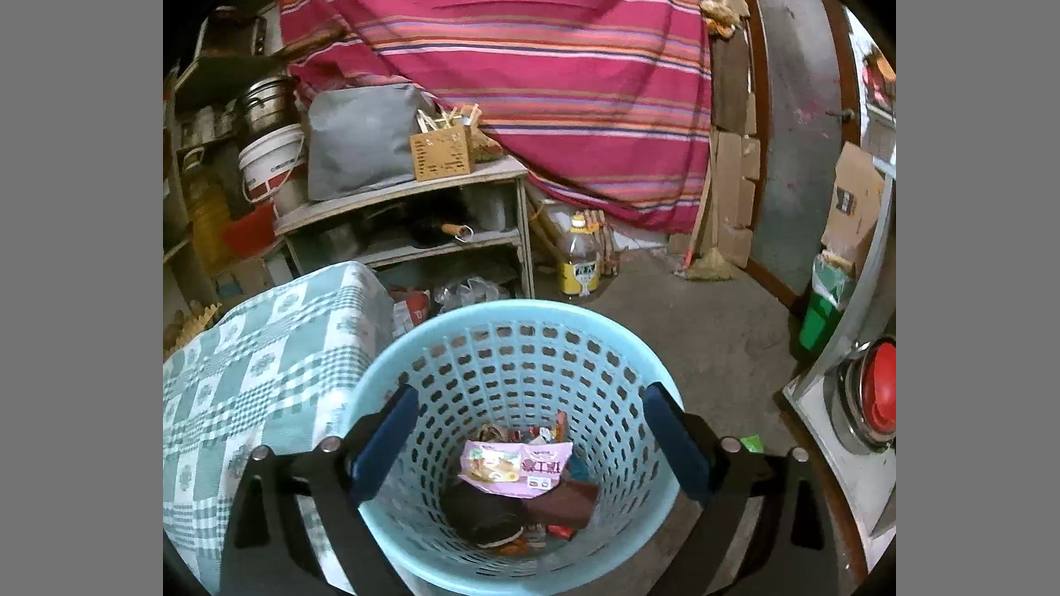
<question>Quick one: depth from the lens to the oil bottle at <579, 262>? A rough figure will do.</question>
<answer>Approximately 102 cm.</answer>
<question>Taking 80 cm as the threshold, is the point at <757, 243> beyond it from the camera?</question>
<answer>Yep.</answer>
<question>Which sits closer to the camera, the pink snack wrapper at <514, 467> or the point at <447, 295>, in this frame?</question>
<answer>The pink snack wrapper at <514, 467>.</answer>
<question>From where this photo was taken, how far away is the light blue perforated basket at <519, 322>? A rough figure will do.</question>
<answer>Approximately 28 cm.</answer>
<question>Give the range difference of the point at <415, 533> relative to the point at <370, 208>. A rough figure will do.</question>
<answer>Approximately -66 cm.</answer>
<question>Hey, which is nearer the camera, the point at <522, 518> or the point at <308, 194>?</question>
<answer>The point at <522, 518>.</answer>
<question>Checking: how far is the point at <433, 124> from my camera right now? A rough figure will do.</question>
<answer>Approximately 60 cm.</answer>
